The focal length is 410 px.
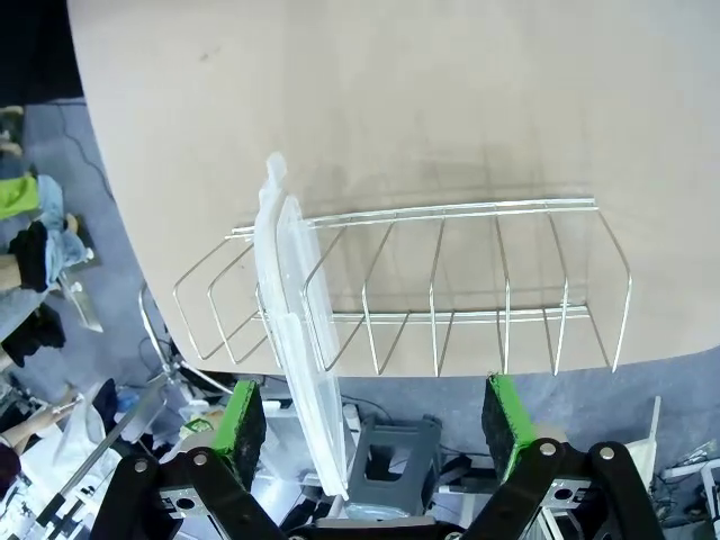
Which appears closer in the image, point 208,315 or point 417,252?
point 417,252

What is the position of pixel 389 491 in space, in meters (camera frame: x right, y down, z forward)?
(0.113, 0.845, 1.415)

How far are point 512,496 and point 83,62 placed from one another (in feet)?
1.577

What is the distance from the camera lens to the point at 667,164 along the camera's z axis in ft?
0.749

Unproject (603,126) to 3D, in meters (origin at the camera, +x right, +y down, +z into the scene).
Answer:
(0.167, -0.100, 0.233)

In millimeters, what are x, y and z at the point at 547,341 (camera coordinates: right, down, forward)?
(158, 59, 317)

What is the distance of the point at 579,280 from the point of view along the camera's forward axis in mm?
290

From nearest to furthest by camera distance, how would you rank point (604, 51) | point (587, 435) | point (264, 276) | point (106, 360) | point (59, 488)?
point (264, 276) < point (604, 51) < point (587, 435) < point (59, 488) < point (106, 360)

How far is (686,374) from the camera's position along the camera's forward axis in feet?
3.829

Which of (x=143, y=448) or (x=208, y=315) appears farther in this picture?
(x=143, y=448)

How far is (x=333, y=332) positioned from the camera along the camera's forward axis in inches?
14.36

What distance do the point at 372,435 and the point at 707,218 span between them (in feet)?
5.529

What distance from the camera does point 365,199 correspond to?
310 millimetres

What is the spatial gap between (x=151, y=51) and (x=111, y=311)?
2019 millimetres

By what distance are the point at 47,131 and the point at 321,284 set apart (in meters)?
2.011

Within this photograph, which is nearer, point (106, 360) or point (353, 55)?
point (353, 55)

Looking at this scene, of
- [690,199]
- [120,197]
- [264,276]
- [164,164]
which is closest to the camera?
[264,276]

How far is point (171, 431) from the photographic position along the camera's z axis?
2220 millimetres

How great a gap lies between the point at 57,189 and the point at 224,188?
192.5 cm

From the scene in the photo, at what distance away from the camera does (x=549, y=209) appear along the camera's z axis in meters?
0.267

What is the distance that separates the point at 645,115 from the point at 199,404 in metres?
2.020

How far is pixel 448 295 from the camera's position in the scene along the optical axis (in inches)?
12.88

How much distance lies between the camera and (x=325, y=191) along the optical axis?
1.037 ft
